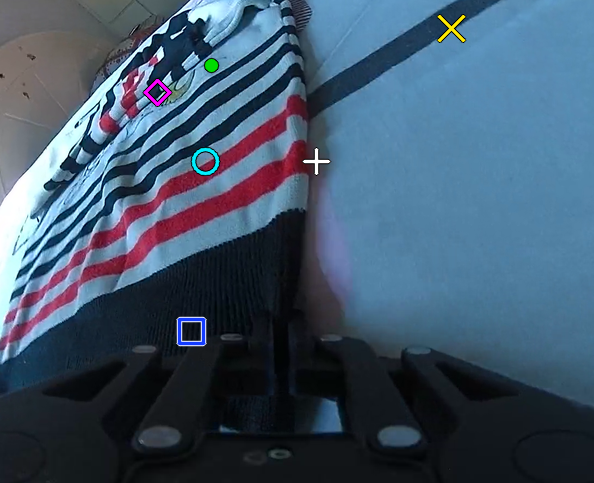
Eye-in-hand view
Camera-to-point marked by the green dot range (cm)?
32.7 cm.

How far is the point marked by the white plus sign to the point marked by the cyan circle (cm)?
8.9 cm.

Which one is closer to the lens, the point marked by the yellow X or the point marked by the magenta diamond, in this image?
The point marked by the yellow X.

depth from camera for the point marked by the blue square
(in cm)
17.8 cm.

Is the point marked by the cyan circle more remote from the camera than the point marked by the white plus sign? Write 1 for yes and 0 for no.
1

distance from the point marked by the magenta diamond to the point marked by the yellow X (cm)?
31.5 cm.

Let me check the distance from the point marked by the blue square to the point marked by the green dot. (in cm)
24.7 cm.

